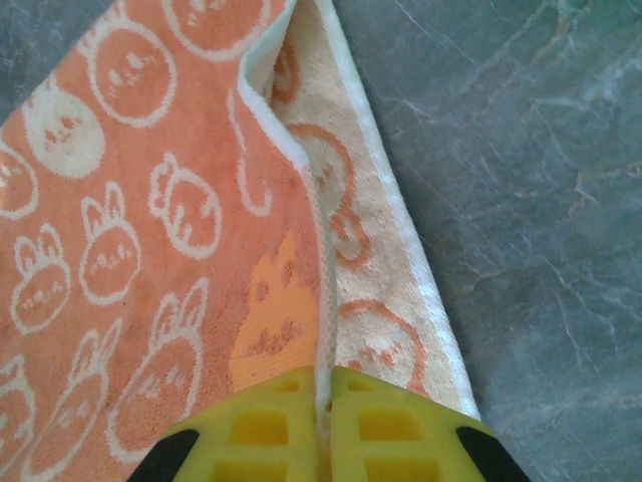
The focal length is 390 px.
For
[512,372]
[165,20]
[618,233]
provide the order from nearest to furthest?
[618,233]
[512,372]
[165,20]

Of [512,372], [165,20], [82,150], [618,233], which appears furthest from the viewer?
[82,150]

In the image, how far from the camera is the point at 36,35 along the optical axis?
23.1 cm

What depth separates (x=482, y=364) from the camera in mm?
149

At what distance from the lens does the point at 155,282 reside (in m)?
0.19

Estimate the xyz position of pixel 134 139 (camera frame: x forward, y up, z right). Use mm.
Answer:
(194, 49, -95)

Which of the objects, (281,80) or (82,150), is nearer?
(281,80)

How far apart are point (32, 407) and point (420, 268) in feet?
0.74

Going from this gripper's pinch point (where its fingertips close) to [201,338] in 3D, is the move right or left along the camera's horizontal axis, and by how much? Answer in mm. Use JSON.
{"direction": "left", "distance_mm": 56}

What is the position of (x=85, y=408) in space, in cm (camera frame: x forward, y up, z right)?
(19.7, -8.6, -12.1)

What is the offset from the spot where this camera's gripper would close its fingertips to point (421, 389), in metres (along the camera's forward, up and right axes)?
(0.064, -0.026, 0.039)

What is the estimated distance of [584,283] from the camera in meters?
0.13

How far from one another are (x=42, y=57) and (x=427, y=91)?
23.1cm

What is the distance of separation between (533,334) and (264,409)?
0.359 ft

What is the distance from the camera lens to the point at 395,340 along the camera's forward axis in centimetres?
15.8

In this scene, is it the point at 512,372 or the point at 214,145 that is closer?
the point at 512,372

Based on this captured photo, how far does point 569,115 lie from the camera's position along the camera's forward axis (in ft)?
0.41

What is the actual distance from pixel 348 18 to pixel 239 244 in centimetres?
10.0

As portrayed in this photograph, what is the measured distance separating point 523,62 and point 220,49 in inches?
4.70

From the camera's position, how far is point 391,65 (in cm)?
14.6

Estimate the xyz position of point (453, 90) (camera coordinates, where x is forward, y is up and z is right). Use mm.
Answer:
(138, 52, 46)

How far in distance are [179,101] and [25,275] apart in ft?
0.49

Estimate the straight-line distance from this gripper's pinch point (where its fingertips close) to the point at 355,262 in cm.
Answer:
7.3

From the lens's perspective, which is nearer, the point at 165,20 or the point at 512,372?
the point at 512,372

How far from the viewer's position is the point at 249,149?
16.3cm

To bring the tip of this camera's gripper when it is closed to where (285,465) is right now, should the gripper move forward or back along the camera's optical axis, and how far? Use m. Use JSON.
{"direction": "back", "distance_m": 0.036}

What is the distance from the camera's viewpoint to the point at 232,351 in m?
0.16
